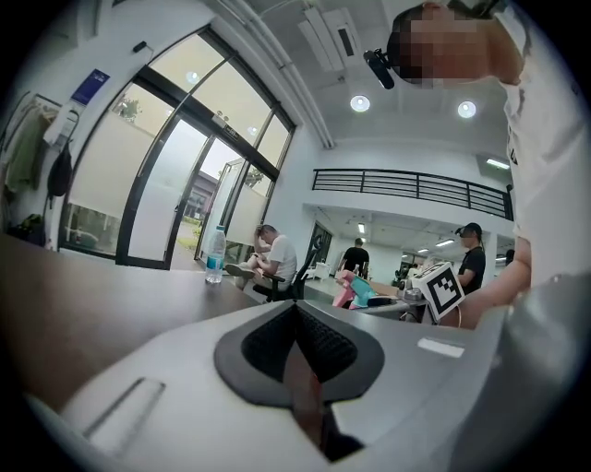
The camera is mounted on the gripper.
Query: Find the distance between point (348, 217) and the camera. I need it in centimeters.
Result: 518.9
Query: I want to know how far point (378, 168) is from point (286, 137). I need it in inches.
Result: 110.0
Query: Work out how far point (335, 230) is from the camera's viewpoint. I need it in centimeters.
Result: 722.6
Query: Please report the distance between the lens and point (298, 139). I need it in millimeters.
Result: 3496
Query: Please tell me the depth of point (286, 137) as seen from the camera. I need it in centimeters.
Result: 359.6
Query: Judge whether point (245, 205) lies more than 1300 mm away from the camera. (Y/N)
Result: Y
